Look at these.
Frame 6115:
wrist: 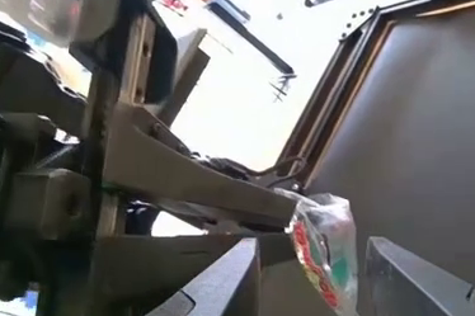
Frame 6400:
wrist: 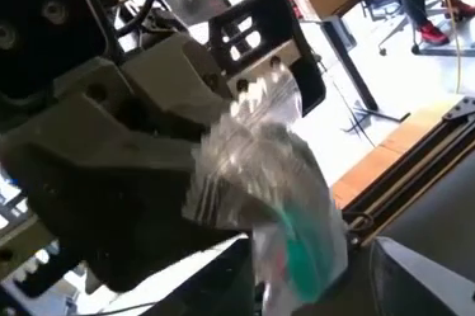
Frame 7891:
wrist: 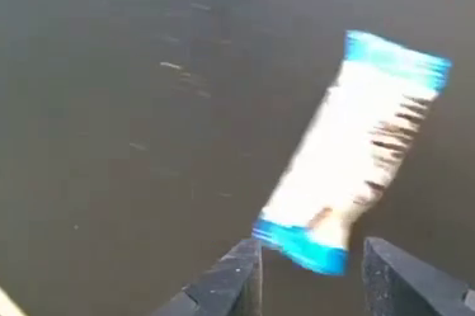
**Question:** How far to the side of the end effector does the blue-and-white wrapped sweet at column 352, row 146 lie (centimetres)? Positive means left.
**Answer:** -1.8

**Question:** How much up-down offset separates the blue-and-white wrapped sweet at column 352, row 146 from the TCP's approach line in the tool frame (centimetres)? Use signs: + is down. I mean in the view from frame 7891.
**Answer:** -1.3

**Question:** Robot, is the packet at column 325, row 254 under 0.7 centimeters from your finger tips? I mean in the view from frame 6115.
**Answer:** No

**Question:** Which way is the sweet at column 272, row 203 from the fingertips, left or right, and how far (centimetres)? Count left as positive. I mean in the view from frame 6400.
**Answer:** +1.2

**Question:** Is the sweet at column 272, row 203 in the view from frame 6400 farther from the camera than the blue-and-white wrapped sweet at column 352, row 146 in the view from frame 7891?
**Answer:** No

